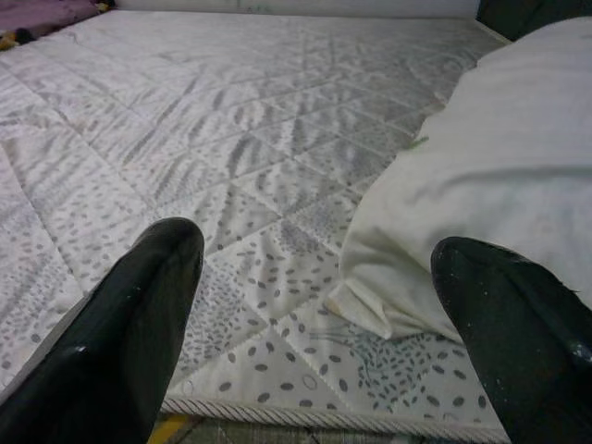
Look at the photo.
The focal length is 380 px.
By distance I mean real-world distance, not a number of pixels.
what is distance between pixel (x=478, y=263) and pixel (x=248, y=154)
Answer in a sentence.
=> Measured in 3D, the distance from pixel (x=478, y=263) to pixel (x=248, y=154) is 45 cm.
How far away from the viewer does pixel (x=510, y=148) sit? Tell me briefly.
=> Pixel (x=510, y=148) sits 26 cm from the camera.
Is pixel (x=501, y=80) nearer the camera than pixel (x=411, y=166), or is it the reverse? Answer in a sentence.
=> Pixel (x=501, y=80) and pixel (x=411, y=166) differ in depth, and the closer of them is pixel (x=411, y=166).
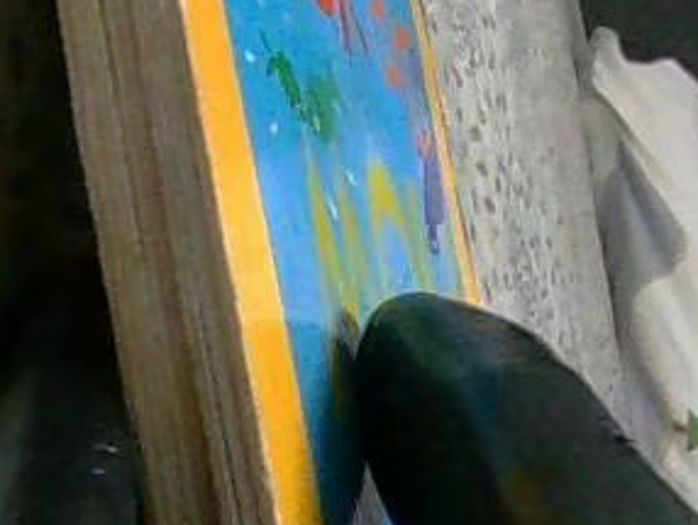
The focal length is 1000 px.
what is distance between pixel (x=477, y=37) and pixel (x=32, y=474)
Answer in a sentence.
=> Measured in 3D, the distance from pixel (x=477, y=37) to pixel (x=32, y=474) is 30 cm.
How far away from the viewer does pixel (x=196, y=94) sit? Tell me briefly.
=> Pixel (x=196, y=94) sits 8 cm from the camera.
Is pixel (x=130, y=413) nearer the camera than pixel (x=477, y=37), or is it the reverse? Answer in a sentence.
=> Pixel (x=130, y=413) and pixel (x=477, y=37) differ in depth, and the closer of them is pixel (x=130, y=413).
